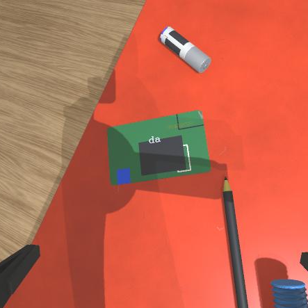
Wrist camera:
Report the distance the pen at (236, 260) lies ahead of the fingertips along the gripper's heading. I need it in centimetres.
6.4 cm along the approach axis.
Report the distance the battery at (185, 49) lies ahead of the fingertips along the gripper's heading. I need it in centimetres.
14.0 cm along the approach axis.
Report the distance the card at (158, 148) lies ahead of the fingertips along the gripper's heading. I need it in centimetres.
12.0 cm along the approach axis.
